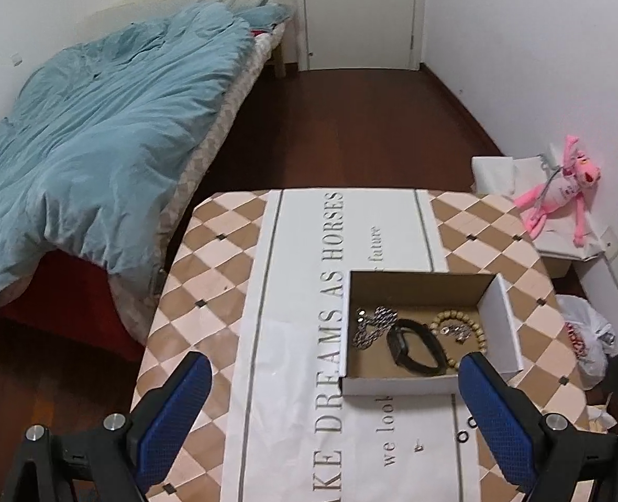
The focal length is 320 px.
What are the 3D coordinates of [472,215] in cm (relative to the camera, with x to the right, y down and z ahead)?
(26.7, -6.0, 48.0)

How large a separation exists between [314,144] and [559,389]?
1404 mm

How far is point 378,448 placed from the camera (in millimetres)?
279

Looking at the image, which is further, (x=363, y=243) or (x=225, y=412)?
(x=363, y=243)

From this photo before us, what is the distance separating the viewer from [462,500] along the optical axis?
8.89 inches

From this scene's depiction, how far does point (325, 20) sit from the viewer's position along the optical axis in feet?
6.20

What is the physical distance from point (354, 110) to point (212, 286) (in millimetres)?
1579

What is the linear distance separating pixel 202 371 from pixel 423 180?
4.289 ft

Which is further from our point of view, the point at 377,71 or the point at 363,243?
the point at 377,71

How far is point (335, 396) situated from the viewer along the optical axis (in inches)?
12.63

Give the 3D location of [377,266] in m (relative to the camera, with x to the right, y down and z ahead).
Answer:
(0.093, 0.020, 0.429)

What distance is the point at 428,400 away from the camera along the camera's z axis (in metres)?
0.31

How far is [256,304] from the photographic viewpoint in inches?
15.91

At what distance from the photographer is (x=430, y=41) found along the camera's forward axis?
184.9 centimetres

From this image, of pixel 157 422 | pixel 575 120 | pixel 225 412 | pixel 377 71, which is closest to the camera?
pixel 157 422

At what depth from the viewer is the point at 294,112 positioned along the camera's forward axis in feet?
5.64

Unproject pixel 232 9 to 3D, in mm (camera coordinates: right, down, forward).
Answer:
(-546, -1617, 1665)

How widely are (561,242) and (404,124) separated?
1.09 metres

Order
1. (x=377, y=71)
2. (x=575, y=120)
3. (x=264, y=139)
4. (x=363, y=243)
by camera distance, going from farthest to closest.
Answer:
(x=377, y=71) → (x=264, y=139) → (x=575, y=120) → (x=363, y=243)

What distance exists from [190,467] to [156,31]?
2.00 metres

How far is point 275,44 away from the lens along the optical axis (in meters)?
1.52

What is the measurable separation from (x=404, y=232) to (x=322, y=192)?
0.507 feet

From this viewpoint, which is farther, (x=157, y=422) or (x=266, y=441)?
(x=266, y=441)
